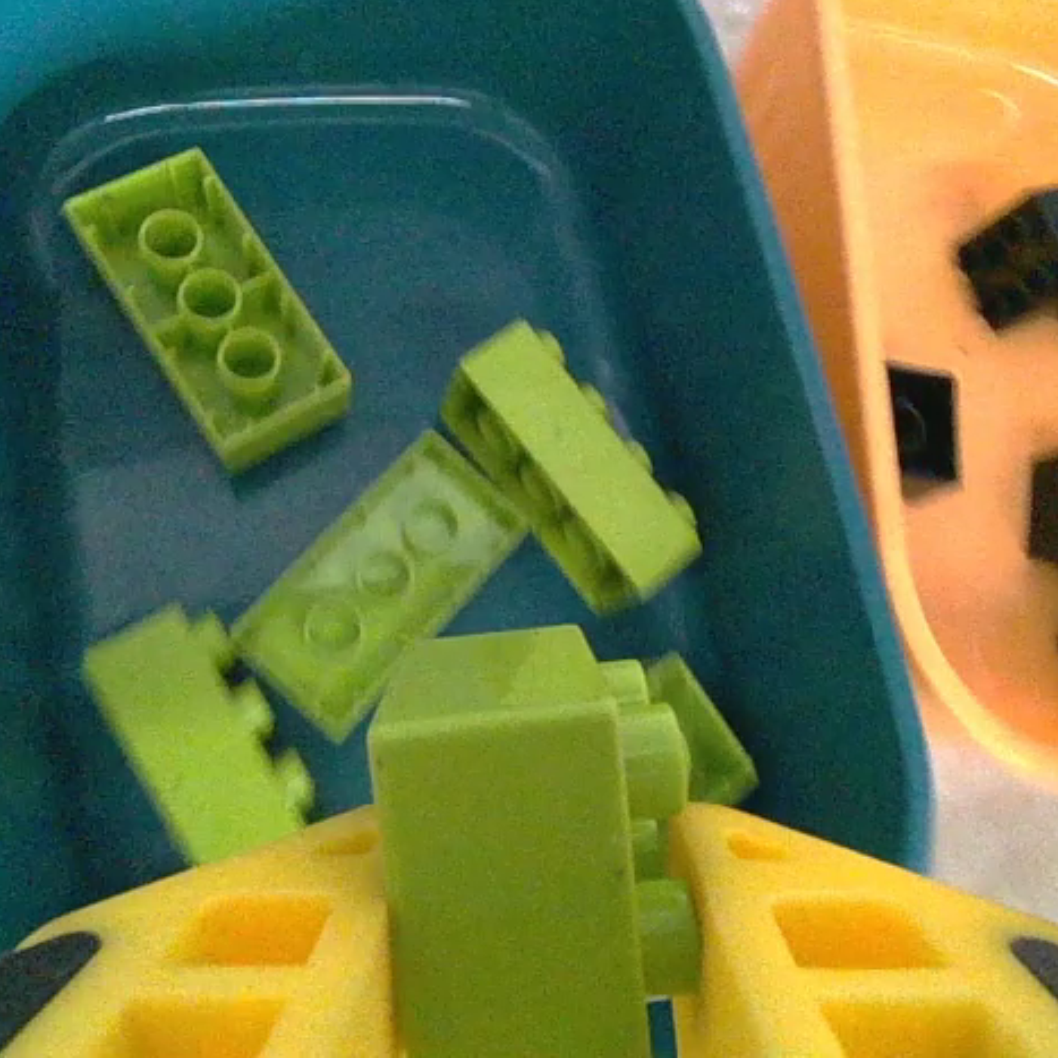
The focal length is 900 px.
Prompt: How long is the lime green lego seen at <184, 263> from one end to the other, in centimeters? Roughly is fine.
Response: 7 centimeters

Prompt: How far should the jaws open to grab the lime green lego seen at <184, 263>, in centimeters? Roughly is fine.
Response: 3 centimeters

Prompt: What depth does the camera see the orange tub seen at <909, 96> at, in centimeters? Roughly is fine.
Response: 28 centimeters

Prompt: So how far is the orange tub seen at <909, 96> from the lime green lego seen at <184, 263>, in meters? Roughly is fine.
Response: 0.23 meters

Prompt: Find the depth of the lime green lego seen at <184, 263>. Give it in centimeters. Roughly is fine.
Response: 19 centimeters

